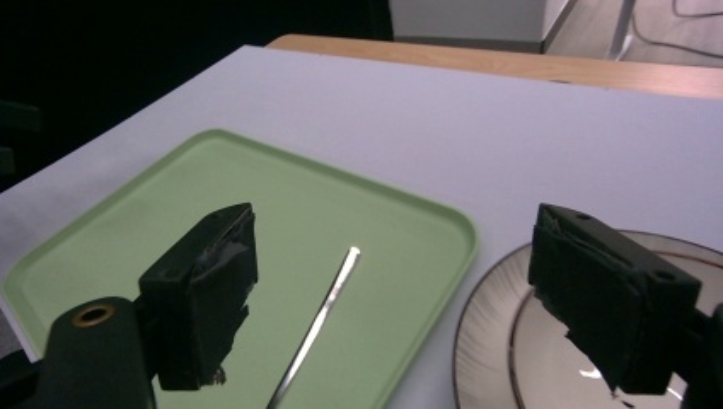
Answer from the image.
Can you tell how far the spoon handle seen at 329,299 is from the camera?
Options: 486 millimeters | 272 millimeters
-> 272 millimeters
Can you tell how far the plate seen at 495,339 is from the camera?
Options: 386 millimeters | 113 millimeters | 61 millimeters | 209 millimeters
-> 209 millimeters
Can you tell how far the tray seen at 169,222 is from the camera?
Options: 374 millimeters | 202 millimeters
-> 374 millimeters
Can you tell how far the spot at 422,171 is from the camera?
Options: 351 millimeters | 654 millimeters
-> 351 millimeters
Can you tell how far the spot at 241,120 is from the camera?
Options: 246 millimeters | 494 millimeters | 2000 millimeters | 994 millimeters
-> 494 millimeters
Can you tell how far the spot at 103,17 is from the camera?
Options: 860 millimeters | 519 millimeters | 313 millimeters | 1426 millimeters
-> 860 millimeters
